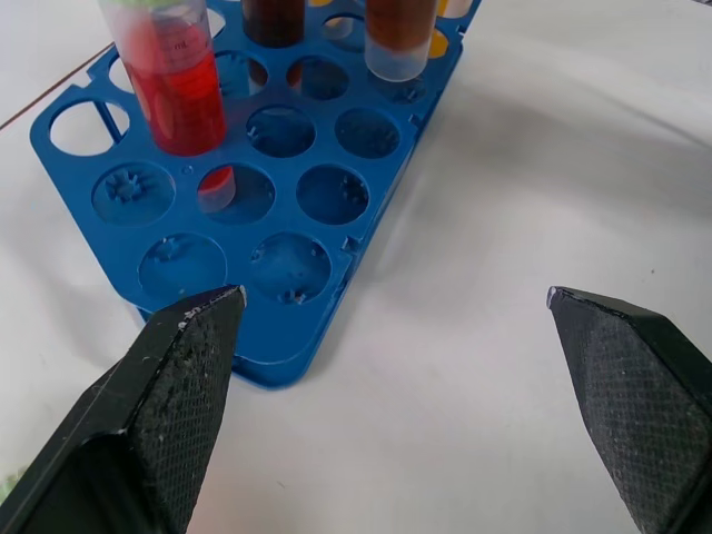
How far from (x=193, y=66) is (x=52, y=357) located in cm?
12.8

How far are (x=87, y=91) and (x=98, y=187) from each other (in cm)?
4.1

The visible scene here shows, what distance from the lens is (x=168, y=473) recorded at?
6.4 cm

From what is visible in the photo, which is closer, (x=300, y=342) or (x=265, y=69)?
(x=300, y=342)

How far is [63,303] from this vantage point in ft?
0.600

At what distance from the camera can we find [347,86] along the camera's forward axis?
0.646 ft

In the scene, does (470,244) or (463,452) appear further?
(470,244)

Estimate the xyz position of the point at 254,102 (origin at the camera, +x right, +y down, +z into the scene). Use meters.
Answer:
(-0.043, -0.068, 0.182)

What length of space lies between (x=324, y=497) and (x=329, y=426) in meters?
0.026

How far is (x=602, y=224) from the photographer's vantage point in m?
0.241

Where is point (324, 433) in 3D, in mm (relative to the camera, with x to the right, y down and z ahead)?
(-13, 66, 174)

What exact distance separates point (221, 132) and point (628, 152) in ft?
0.792

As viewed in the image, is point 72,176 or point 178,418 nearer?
point 178,418

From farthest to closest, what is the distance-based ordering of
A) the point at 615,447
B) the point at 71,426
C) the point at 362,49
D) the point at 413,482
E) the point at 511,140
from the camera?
the point at 511,140 → the point at 362,49 → the point at 413,482 → the point at 615,447 → the point at 71,426

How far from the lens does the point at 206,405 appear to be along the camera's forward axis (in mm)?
77

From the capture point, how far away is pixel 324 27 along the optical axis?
0.212 m

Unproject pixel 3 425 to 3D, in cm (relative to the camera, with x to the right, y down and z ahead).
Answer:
(-13.3, 6.0, 16.3)

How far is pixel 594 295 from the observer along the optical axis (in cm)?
9.0

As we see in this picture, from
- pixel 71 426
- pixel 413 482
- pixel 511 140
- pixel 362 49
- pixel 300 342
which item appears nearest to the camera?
pixel 71 426

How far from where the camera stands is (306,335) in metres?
0.142

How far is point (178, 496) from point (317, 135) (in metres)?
0.145

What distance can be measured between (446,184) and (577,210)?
7.6 cm

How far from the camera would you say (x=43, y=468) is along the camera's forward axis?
5.2 centimetres
